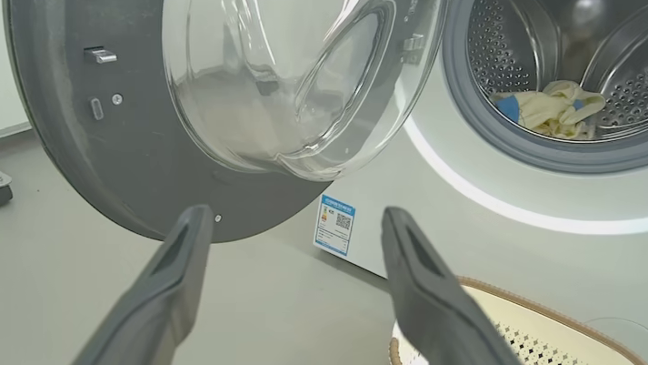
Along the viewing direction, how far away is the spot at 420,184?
Its depth is about 664 millimetres.
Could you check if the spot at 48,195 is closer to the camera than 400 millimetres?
no
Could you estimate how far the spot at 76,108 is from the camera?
Its depth is about 258 millimetres.
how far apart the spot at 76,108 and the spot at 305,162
My estimate is 177 millimetres.
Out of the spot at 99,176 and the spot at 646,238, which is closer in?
Pretty sure it's the spot at 99,176.
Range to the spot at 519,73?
Depth: 762 millimetres.
